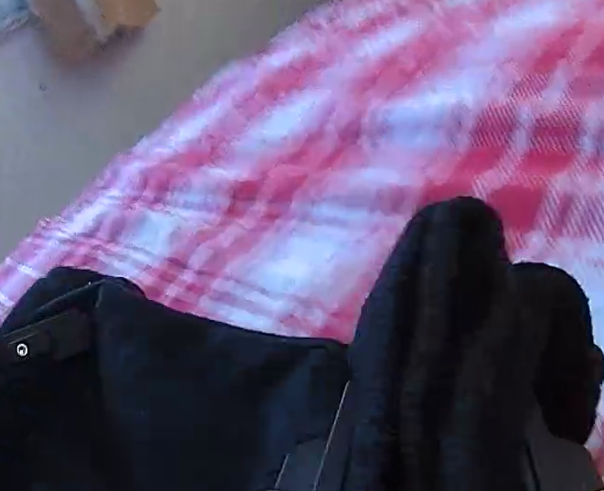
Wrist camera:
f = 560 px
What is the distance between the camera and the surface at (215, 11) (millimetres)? 1599mm.
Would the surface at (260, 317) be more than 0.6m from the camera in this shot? No.
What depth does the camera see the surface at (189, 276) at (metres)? 0.341m.
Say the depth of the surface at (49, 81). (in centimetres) 134.6cm.
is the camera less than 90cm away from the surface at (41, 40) No.
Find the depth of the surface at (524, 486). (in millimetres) 81mm.
